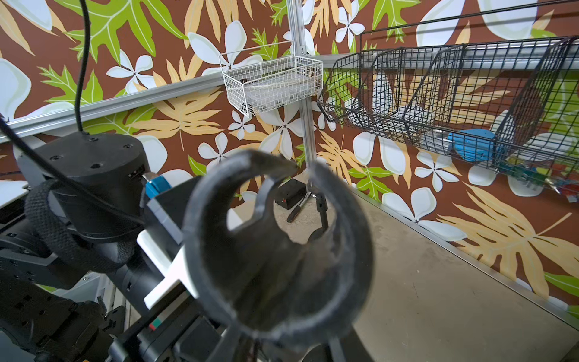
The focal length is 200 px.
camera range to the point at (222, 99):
0.649 metres.
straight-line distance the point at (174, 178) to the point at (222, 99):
0.282 metres.
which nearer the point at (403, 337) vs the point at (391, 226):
The point at (403, 337).
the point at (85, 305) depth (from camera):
0.373 metres.
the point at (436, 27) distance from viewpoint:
0.377 metres.
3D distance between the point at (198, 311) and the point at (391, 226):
0.564 metres.
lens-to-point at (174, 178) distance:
0.658 metres.
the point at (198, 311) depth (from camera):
0.136 metres.
